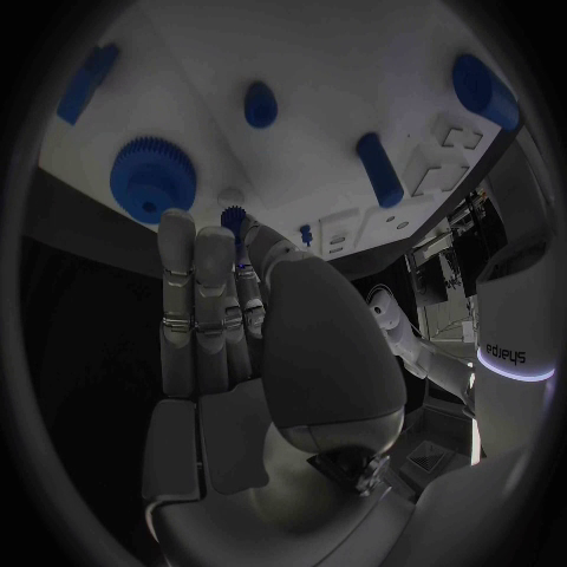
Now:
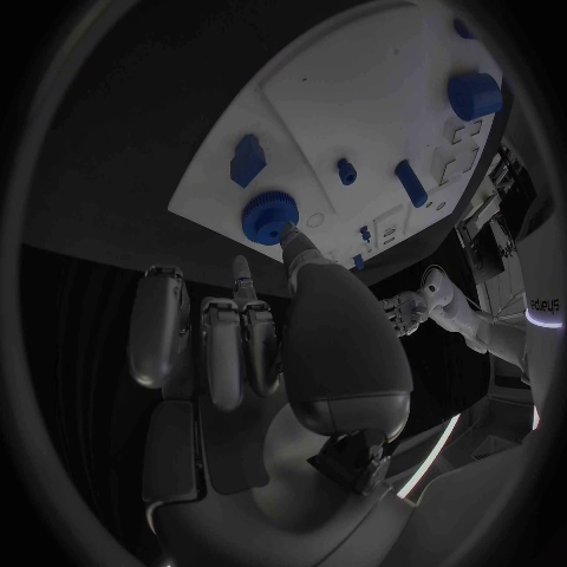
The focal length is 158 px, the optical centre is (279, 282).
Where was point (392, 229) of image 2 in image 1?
[342, 237]
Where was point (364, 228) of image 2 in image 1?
[305, 228]
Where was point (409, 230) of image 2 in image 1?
[361, 243]
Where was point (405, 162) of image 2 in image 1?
[377, 139]
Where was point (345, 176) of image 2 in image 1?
[257, 110]
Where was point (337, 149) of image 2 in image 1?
[251, 64]
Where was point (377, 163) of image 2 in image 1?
[330, 120]
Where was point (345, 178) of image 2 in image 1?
[257, 115]
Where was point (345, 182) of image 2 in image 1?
[257, 123]
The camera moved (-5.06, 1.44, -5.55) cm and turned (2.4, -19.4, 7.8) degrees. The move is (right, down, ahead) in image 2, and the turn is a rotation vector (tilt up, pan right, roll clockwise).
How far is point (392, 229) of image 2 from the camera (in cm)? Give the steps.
Same point in image 1: (342, 237)
Lens distortion: too large to triangulate
Depth ≈ 24.0 cm
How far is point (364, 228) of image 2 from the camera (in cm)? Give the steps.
Same point in image 1: (305, 228)
Lens distortion: too large to triangulate
Depth ≈ 23.1 cm
